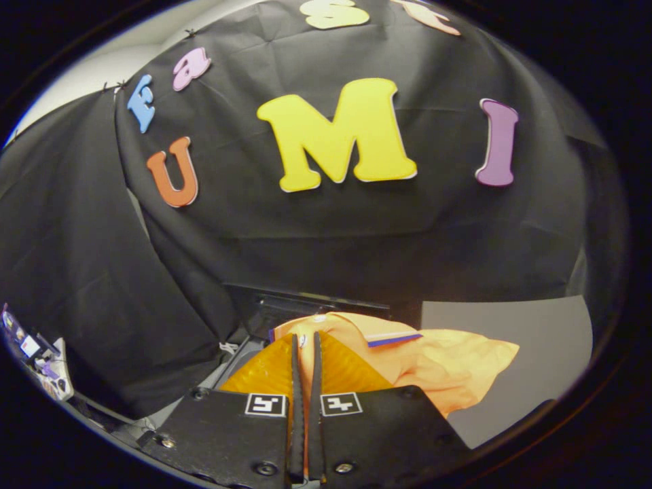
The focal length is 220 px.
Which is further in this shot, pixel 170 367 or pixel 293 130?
pixel 170 367

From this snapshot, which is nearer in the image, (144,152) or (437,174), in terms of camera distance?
(437,174)

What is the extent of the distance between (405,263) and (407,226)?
0.473ft

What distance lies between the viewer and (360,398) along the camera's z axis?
0.198 feet

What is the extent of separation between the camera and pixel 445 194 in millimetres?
496

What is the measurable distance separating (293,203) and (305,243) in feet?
0.509

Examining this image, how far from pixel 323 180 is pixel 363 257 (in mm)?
289

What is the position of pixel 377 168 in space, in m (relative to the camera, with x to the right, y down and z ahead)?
(0.132, -0.215, 0.505)

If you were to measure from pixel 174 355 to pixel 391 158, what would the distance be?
159.4 cm

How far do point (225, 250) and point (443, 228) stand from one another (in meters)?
0.787

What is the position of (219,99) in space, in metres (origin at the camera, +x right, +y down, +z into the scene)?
(-0.325, -0.538, 0.480)

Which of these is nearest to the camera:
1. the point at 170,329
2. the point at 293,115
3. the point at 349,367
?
the point at 349,367

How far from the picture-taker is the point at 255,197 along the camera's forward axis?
2.139ft

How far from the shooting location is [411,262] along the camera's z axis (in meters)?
0.641

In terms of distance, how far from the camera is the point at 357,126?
456 millimetres

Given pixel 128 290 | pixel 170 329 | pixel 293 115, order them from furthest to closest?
pixel 170 329, pixel 128 290, pixel 293 115

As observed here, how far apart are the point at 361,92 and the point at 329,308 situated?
0.562 m

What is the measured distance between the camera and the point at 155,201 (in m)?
0.763

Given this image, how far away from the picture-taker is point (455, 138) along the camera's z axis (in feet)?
1.334

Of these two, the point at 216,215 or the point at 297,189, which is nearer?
the point at 297,189

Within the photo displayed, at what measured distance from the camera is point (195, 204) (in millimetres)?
736

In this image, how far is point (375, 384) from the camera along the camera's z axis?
76 mm

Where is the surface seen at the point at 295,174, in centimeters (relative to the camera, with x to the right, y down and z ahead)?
(-8.0, -21.9, 56.9)
